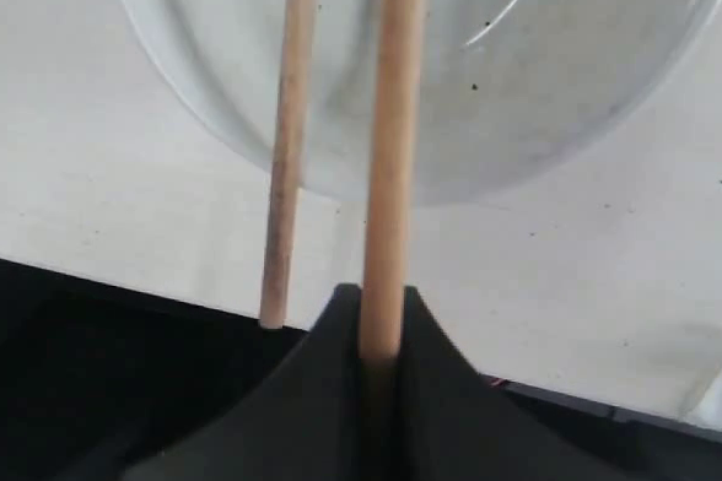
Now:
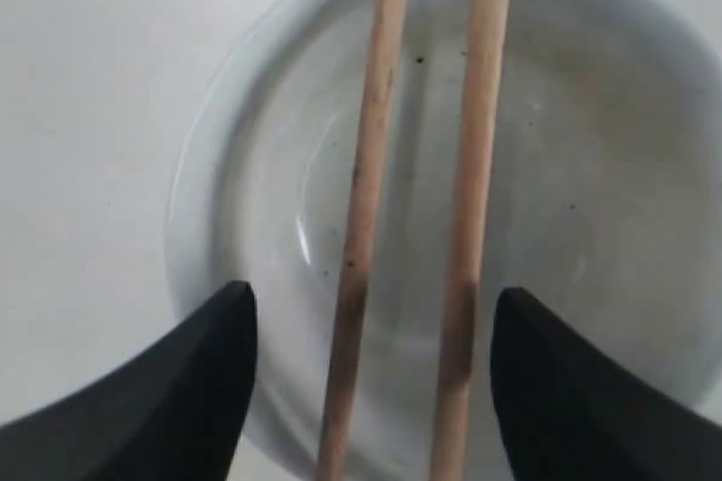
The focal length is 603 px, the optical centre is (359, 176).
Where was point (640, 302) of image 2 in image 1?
[604, 13]
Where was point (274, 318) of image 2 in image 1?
[225, 14]
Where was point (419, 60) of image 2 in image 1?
out of view
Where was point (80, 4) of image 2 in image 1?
out of view
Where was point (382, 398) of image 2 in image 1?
[333, 113]
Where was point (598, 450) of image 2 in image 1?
on the gripper
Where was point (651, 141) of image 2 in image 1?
out of view
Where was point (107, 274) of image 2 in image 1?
out of view
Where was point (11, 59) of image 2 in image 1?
out of view
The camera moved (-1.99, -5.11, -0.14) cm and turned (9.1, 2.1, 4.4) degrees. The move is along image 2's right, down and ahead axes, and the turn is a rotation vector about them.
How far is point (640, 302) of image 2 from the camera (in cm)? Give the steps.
Match in image 1: (604, 13)
Lens distortion: small
Corrected for the turn = (604, 13) rotated by (-9.1, -2.1, -4.4) degrees = (562, 97)
Shift in y = 97 - 302 = -205 px
Pixels from centre = 97 - 176 = -79 px
Depth = (focal length * move down - pixels from centre * move ahead) / shift = (603 * (-5.11) - (-79) * (-0.14)) / (-205) = (-3081.33 - 11.06) / (-205) = -3092.39 / (-205) = 15.1 cm
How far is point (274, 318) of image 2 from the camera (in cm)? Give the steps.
Match in image 1: (225, 14)
Lens distortion: small
Corrected for the turn = (225, 14) rotated by (-9.1, -2.1, -4.4) degrees = (197, 123)
Shift in y = 123 - 318 = -195 px
Pixels from centre = 123 - 176 = -53 px
Depth = (focal length * move down - pixels from centre * move ahead) / shift = (603 * (-5.11) - (-53) * (-0.14)) / (-195) = (-3081.33 - 7.42) / (-195) = -3088.75 / (-195) = 15.8 cm
